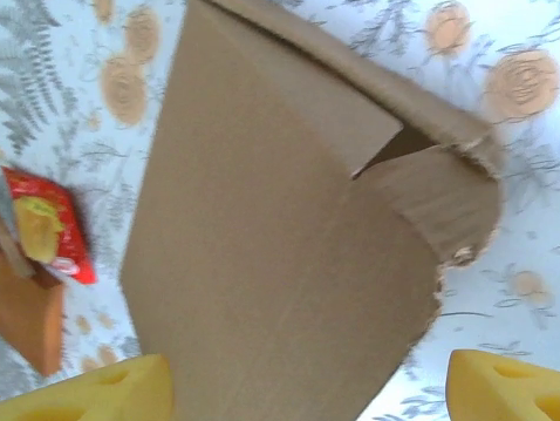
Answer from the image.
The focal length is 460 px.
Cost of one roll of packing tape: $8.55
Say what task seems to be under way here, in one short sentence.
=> The gripper seems to be approaching a piece of cardboard, perhaps to pick it up or fold it.
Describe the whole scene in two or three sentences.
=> A brown piece of folded cardboard with a torn edge lies on a pale surface patterned with orange flowers and grey leaves. At the left are a red and yellow packet and an orange-brown object. Two yellow gripper fingers show at the bottom corners.
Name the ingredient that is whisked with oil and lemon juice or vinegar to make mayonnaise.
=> Egg yolk
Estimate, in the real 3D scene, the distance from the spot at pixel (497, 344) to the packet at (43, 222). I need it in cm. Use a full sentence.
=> As the crow flies, the spot at pixel (497, 344) to the packet at (43, 222) is 35.6 cm.
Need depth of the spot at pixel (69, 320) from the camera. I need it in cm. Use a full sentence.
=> The distance between the lens and the spot at pixel (69, 320) is 45.0 cm.
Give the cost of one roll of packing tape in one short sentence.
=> One roll of packing tape costs $8.55.
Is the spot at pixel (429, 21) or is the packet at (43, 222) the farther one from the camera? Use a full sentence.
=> Comparing the packet at (43, 222) and the spot at pixel (429, 21), the more distant object is the packet at (43, 222).
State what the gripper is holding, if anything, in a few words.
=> Nothing that can be seen
